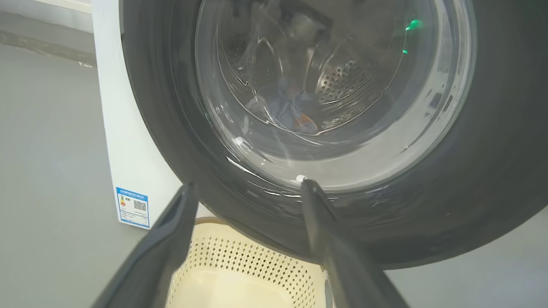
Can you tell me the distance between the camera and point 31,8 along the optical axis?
1.026 metres

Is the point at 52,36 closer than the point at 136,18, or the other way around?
the point at 136,18

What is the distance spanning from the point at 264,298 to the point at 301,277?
0.308 ft

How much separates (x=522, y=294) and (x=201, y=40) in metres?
1.050

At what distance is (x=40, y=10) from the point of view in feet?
3.394

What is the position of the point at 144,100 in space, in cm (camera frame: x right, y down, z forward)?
(-17.8, -7.4, 34.3)

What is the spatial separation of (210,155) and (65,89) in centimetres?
84.6

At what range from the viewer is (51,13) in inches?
40.91

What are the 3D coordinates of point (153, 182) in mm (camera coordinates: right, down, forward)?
(-225, 53, 473)

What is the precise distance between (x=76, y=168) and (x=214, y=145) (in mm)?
498

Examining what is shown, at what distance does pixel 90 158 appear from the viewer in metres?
0.668

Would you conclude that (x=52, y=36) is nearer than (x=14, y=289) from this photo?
No

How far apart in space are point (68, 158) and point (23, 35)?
2.553 feet

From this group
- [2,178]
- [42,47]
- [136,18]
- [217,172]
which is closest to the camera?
[136,18]

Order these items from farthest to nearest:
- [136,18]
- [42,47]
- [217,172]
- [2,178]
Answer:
1. [42,47]
2. [2,178]
3. [217,172]
4. [136,18]

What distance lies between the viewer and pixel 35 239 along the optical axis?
48.3 cm

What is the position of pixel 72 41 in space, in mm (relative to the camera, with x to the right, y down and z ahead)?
(-863, -483, 1010)

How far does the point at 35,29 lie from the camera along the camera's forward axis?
100.9 cm

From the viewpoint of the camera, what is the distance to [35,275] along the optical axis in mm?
437

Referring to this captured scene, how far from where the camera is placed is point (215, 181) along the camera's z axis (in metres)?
0.398

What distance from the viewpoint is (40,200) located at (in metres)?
0.545

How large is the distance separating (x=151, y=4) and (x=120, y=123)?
207 millimetres

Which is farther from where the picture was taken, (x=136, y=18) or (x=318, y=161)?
(x=318, y=161)
